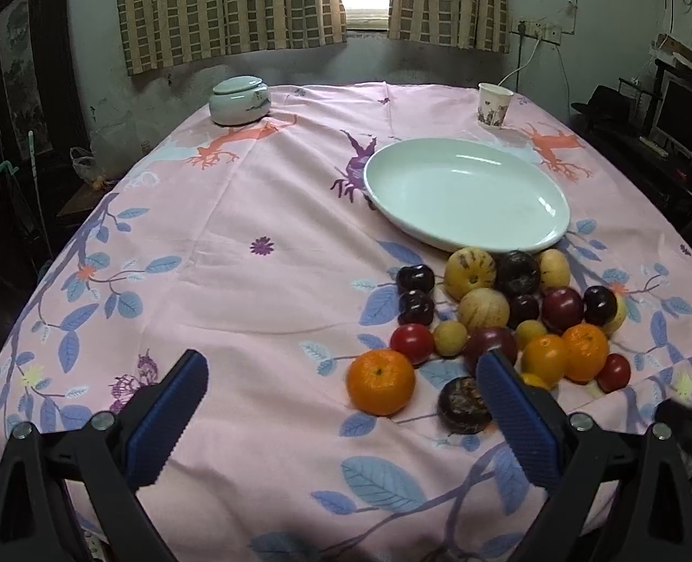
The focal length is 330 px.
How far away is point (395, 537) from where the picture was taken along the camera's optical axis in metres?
0.145

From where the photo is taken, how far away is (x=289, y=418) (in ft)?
0.687

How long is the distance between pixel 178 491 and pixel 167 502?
12mm

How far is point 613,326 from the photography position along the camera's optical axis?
0.222m

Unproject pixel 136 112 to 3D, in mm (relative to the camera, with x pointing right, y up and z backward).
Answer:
(-974, 761, -1167)

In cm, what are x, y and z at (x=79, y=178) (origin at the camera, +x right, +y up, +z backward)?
(-117.2, 42.3, -106.4)

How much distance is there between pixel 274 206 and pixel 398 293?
0.196 m

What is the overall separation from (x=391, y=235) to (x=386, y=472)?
0.236m

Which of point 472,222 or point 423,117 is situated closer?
point 472,222

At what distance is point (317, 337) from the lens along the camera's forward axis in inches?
10.24

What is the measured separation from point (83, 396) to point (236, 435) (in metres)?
0.148

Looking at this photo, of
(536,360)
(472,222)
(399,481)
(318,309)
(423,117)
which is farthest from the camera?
(423,117)

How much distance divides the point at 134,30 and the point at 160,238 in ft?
4.093

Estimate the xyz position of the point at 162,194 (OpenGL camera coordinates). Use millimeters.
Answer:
(-265, 122, -417)

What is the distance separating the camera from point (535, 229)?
341 mm

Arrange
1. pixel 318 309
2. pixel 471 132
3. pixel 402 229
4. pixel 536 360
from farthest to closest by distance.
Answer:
pixel 471 132
pixel 402 229
pixel 318 309
pixel 536 360

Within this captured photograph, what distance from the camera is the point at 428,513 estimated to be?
0.151m

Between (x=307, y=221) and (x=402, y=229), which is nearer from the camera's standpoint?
(x=402, y=229)

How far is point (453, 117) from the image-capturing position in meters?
0.605

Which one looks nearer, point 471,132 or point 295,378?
point 295,378

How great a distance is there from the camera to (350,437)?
0.199 m

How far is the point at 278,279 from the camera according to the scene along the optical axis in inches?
12.09

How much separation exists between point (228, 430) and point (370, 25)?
1.324 metres
